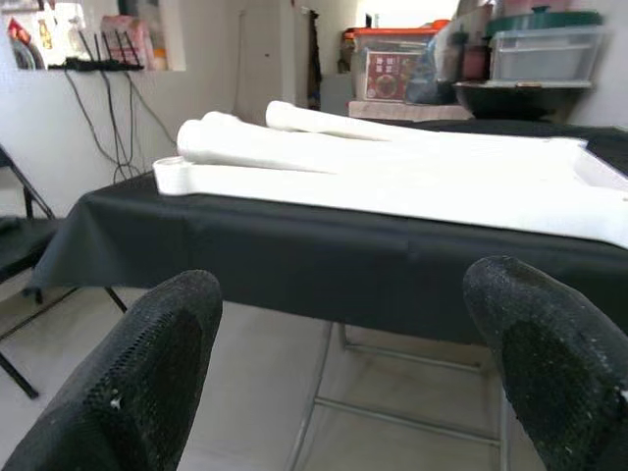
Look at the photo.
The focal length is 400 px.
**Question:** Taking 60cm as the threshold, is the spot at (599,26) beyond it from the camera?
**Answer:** yes

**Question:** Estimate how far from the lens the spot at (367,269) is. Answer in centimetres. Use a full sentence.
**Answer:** From the viewpoint of this photo, the spot at (367,269) is 34.5cm away.

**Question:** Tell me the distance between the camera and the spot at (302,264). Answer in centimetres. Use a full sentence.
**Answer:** The camera sees the spot at (302,264) at a depth of 36.5cm.

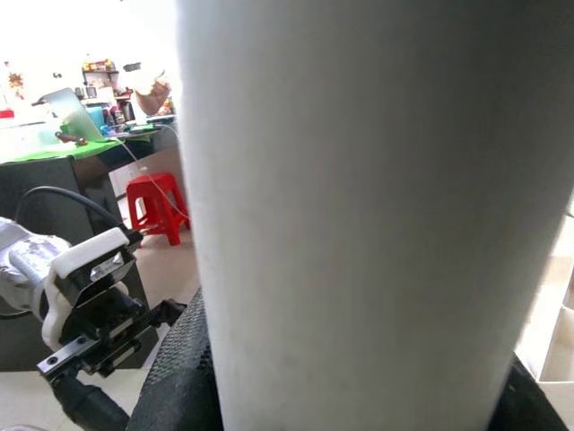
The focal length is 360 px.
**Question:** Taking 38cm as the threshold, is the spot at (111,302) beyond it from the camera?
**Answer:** no

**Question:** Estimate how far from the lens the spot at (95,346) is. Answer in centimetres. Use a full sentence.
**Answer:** From the viewpoint of this photo, the spot at (95,346) is 25.7cm away.

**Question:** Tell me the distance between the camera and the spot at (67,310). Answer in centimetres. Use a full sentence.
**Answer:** The camera sees the spot at (67,310) at a depth of 24.2cm.

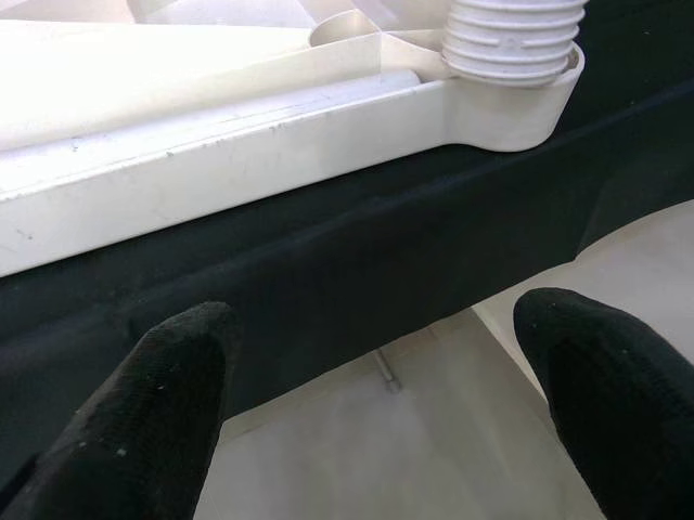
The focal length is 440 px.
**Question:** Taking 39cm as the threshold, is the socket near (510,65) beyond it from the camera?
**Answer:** no

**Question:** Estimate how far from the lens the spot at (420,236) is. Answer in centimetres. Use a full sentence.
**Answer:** From the viewpoint of this photo, the spot at (420,236) is 21.6cm away.

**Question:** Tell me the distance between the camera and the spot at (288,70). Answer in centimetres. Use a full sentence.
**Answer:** The camera sees the spot at (288,70) at a depth of 22.3cm.

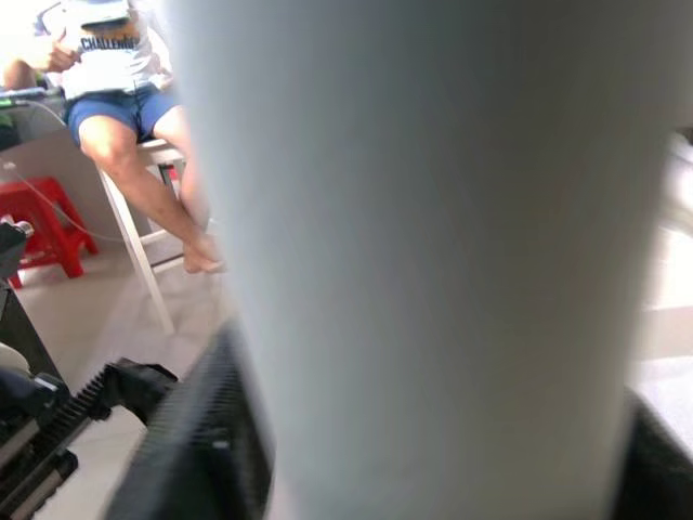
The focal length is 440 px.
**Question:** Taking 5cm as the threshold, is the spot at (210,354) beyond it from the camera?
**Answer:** yes

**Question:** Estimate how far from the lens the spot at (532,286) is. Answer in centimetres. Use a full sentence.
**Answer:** From the viewpoint of this photo, the spot at (532,286) is 5.0cm away.

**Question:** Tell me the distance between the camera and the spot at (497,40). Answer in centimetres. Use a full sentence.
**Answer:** The camera sees the spot at (497,40) at a depth of 4.0cm.

